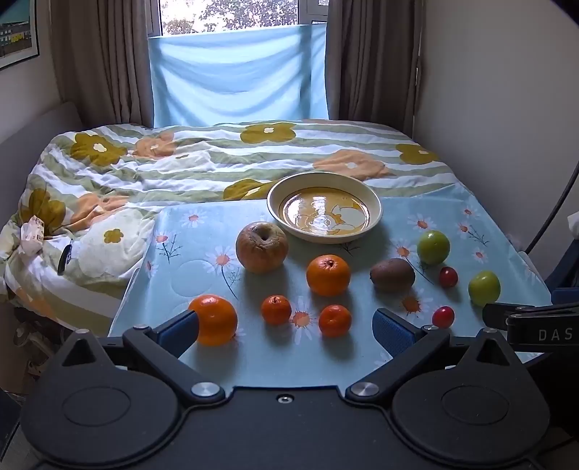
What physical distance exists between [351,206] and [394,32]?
1395 millimetres

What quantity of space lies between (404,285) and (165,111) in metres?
1.766

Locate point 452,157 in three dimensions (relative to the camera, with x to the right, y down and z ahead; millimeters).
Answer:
(845, -475, 1119)

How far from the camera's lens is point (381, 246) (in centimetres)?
42.0

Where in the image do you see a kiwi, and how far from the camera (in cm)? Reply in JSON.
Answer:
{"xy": [392, 275], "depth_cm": 34.1}

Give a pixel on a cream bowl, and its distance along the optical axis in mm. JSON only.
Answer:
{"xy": [376, 213], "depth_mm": 437}

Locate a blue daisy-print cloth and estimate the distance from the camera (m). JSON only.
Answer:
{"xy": [203, 260], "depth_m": 0.406}

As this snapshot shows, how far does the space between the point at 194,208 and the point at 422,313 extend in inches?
17.25

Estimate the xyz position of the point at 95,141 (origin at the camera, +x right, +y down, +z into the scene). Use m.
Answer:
(-0.953, -0.548, 1.027)

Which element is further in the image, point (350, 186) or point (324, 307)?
point (350, 186)

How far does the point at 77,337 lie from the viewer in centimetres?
7.3

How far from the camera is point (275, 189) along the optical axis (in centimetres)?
48.6

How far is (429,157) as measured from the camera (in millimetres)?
1032

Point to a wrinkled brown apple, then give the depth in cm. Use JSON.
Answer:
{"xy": [261, 246], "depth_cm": 34.5}

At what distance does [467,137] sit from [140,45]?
1810 mm

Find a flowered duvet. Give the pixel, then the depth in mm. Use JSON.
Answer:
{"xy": [181, 163], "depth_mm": 1038}

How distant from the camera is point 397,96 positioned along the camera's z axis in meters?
1.358

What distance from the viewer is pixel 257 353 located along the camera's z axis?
0.981 ft

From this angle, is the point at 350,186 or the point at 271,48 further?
the point at 271,48

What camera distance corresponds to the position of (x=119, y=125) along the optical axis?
49.86 inches

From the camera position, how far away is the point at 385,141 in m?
1.185
